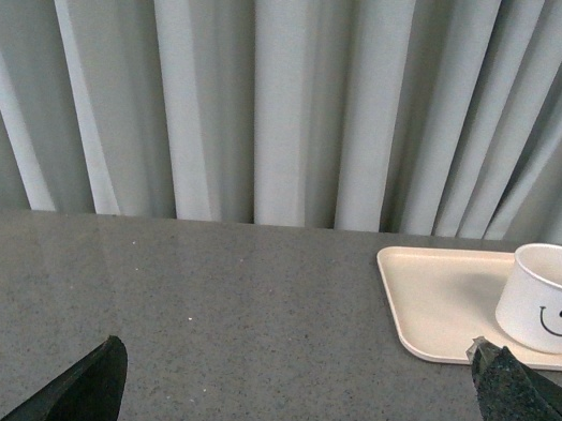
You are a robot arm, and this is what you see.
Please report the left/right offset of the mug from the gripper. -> right by 0.270 m
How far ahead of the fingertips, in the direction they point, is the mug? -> 0.250 m
